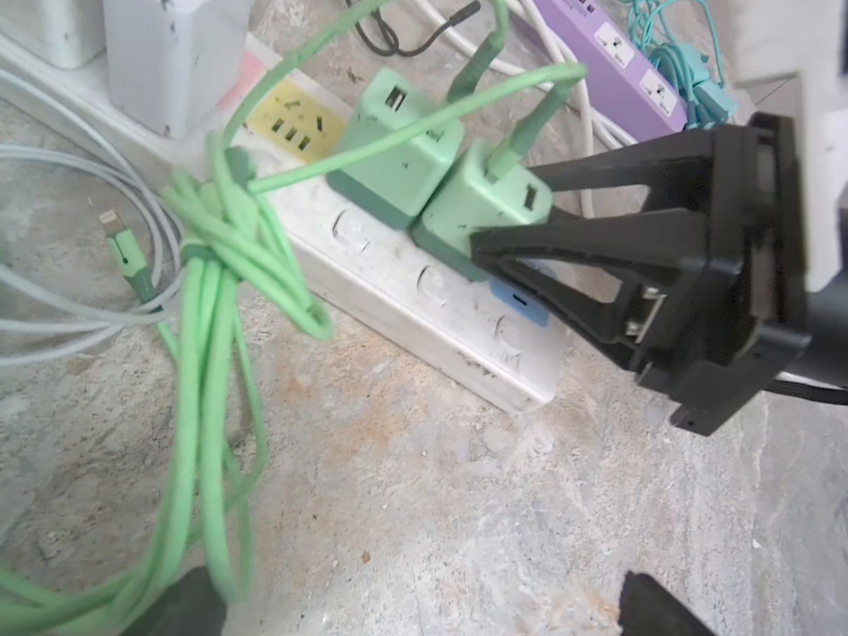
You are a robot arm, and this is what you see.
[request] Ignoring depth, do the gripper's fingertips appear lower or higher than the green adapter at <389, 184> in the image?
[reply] In the image, the gripper's fingertips appear lower than the green adapter at <389, 184>.
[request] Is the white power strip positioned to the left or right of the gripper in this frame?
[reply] Left, no doubt.
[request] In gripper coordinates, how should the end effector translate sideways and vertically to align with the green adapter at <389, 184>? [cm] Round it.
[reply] You'd move 1 centimetre to the left and 4 centimetres up.
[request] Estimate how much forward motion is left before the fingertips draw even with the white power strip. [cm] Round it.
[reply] 13 centimetres ahead.
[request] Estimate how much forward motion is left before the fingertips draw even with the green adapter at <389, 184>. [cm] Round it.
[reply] Approximately 13 centimetres.
